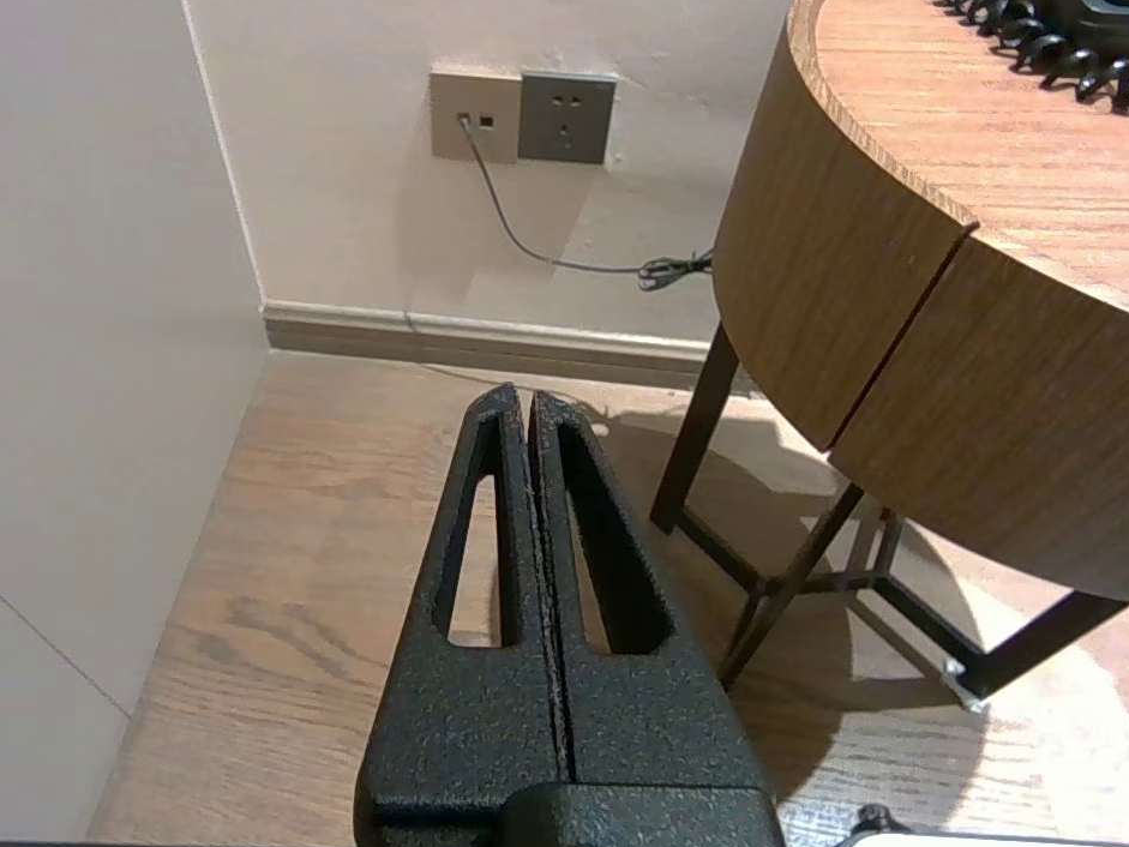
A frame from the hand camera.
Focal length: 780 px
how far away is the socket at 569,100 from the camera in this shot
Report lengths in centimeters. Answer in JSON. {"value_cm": 71.9}
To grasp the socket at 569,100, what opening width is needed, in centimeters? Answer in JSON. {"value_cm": 8.4}
